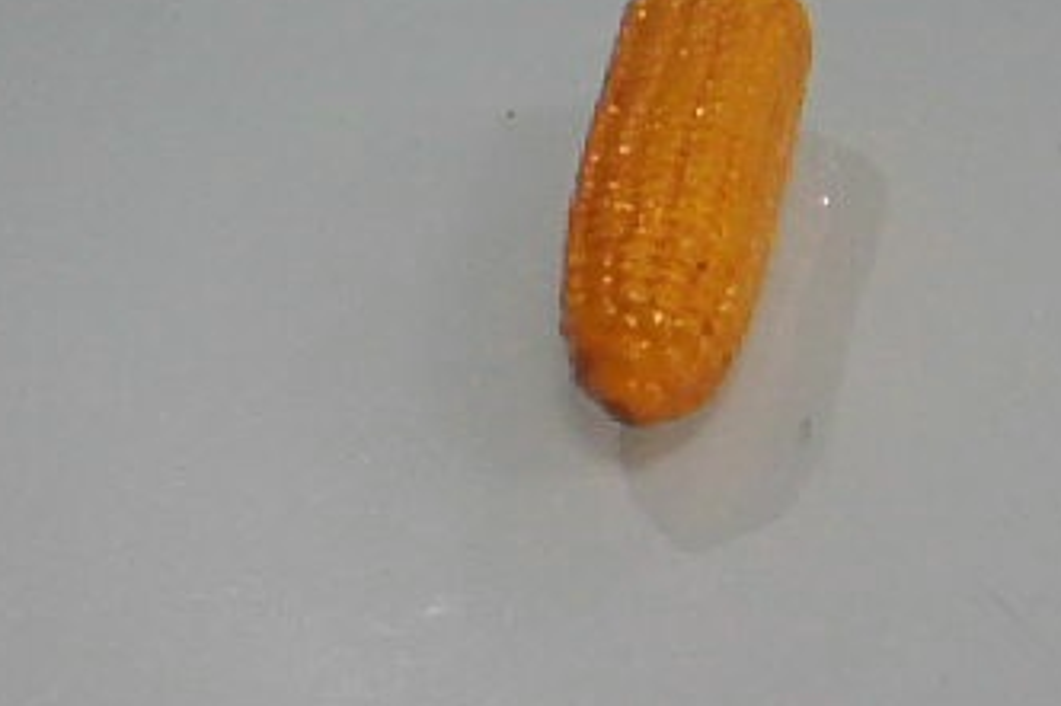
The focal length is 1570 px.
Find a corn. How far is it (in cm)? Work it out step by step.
Location: (691, 190)
Edges: (579, 171), (780, 211)
Apparent size = √((780 − 579)² + (211 − 171)²) = 205 px
Actual size ≈ 4.3 cm
Distance from the camera = focal length × actual size ÷ apparent size = 1570 × 4.3 ÷ 205 = 32.9 cm
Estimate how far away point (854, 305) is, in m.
0.340
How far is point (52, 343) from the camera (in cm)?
38.9
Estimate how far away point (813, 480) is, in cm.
30.6
